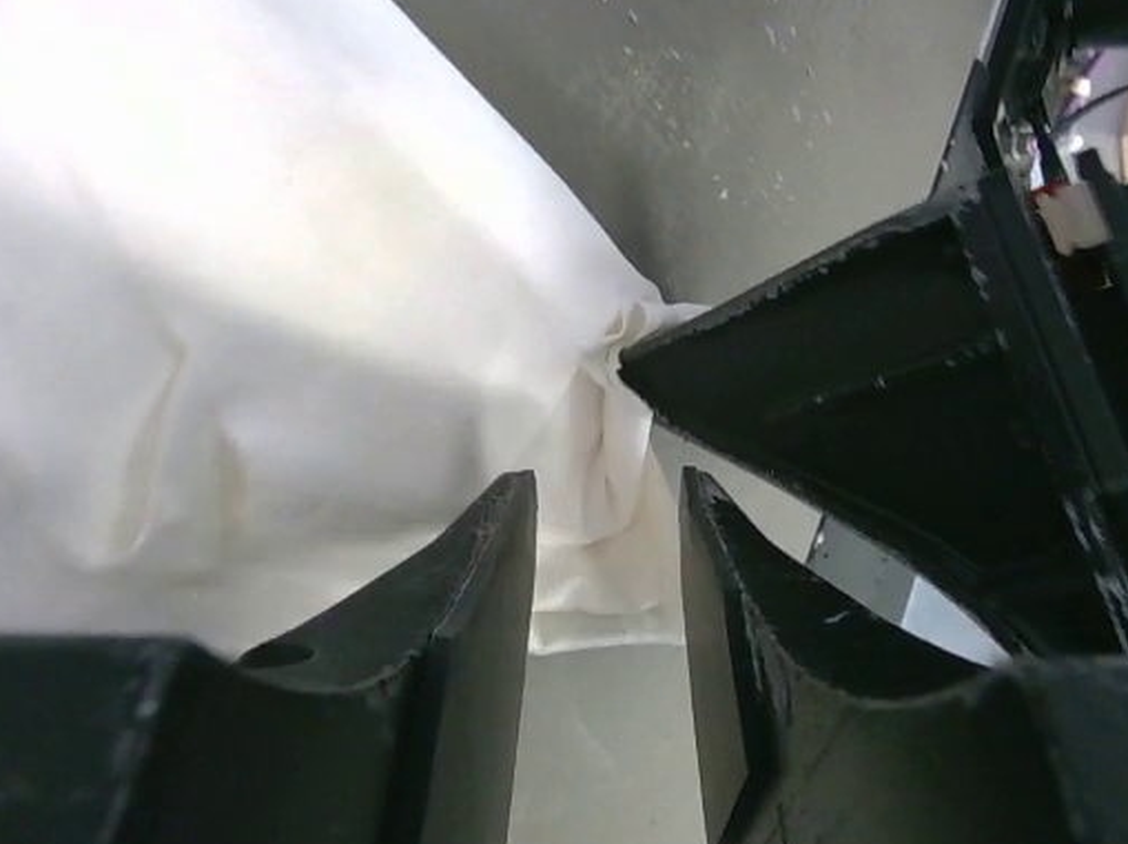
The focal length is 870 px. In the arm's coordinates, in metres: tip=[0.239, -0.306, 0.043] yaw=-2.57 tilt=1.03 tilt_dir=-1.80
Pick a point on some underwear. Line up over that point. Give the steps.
Underwear: at (213, 273)
Spot straight below the gripper: (489, 459)
Gap right in the image ~ -0.051 m
Gap up in the image ~ 0.040 m
Image right, in the arm's axes = (cos(yaw), sin(yaw)) = (cos(-2.57), sin(-2.57)) = (-0.841, -0.541)
Image up, in the arm's axes = (-sin(yaw), cos(yaw)) = (0.541, -0.841)
Move = gap right * image right + gap up * image up = -0.051 * (-0.841, -0.541) + 0.040 * (0.541, -0.841) = (0.065, -0.006) m
Goal = tip + move = (0.239, -0.306) + (0.065, -0.006) = (0.304, -0.312) m
Length of the move = sqrt(0.065**2 + (-0.006)**2) = 0.065 m
Already lined up (within 0.02 m)? 0.065 >= 0.02, so no
